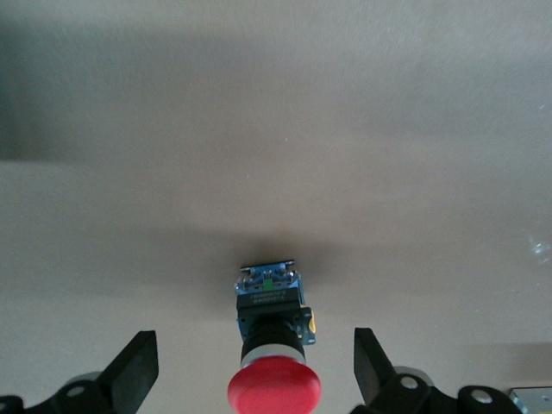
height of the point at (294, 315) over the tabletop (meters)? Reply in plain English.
It's 0.038m up.
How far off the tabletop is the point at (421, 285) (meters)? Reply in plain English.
Its height is 0.000m.
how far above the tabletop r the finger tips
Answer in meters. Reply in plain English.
The tips are 0.042m up.
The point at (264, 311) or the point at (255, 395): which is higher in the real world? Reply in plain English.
The point at (255, 395) is higher.
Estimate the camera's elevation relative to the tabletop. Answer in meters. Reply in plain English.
The camera is at 0.160m.
